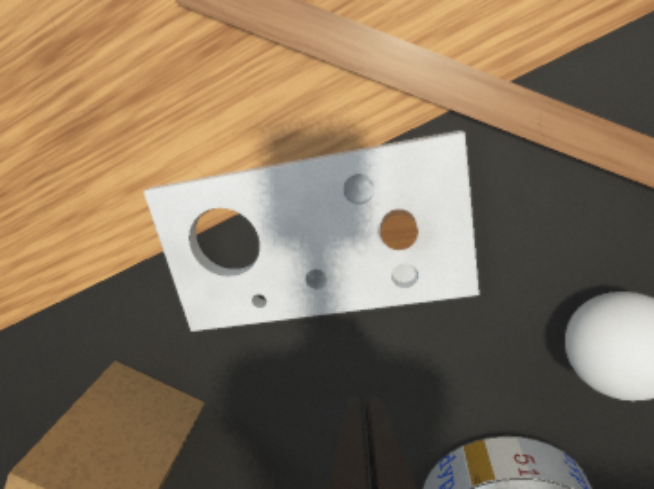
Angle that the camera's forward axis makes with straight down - 20 deg
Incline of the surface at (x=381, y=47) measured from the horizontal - 0 deg
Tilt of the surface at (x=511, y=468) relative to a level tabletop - 90 deg
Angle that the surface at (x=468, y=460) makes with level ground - 90 deg
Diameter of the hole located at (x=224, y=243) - 3 cm
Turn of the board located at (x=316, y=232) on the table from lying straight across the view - 11 deg
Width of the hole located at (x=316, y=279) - 1 cm
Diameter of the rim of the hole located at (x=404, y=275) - 1 cm
